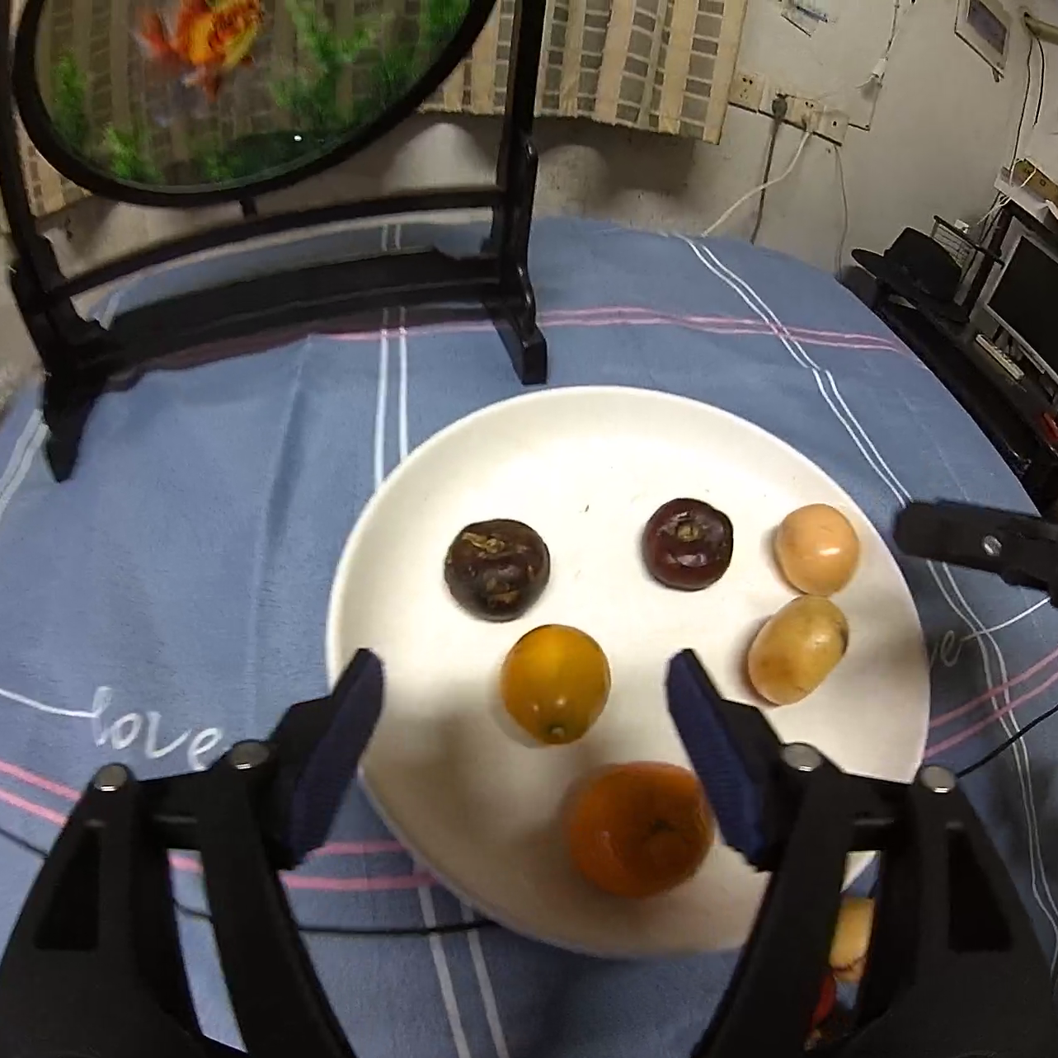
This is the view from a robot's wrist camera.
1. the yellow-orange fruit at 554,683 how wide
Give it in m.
~0.037m
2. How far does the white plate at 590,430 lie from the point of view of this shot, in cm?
~25.5cm
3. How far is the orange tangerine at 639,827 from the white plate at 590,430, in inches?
~7.4in
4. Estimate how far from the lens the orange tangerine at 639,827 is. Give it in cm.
~12.2cm
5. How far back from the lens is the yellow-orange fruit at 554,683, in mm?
~151mm
